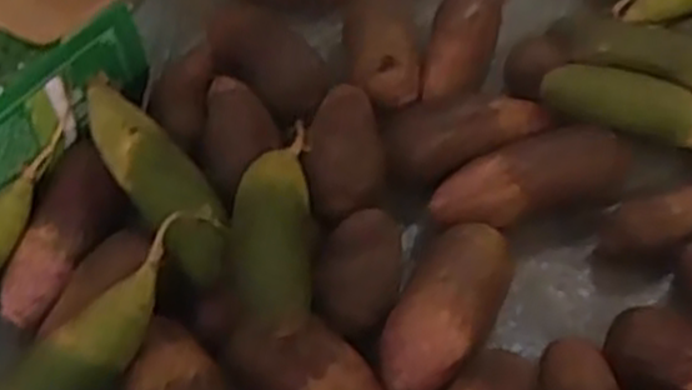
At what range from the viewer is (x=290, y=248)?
71.5 cm

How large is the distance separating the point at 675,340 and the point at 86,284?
45.3 centimetres

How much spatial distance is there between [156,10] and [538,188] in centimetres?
49.6

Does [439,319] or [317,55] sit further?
[317,55]

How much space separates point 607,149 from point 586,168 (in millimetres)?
35

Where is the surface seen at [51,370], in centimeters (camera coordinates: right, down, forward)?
(-20.9, 12.5, 66.5)

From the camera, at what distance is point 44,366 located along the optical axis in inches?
26.16

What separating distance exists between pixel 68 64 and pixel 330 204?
24.7cm

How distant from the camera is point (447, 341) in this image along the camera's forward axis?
0.717 metres

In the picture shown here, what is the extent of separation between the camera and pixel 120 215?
782 mm

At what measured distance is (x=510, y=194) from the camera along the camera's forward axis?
82.3 centimetres

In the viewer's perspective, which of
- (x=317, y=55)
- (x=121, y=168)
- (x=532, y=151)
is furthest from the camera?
(x=317, y=55)

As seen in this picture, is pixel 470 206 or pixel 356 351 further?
pixel 470 206

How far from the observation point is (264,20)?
927mm

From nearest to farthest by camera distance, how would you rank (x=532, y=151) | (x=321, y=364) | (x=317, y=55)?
1. (x=321, y=364)
2. (x=532, y=151)
3. (x=317, y=55)

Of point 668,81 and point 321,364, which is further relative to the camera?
point 668,81

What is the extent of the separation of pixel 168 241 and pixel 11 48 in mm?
225

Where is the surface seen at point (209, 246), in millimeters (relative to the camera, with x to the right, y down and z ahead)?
(-104, 39, 718)

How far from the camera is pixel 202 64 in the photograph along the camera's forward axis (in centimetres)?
96.5

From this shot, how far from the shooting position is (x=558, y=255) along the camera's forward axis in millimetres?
878

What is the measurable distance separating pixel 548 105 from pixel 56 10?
45.2 centimetres

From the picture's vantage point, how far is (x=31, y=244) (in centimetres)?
76.7

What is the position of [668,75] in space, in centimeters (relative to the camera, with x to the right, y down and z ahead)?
(29.7, -10.9, 88.7)
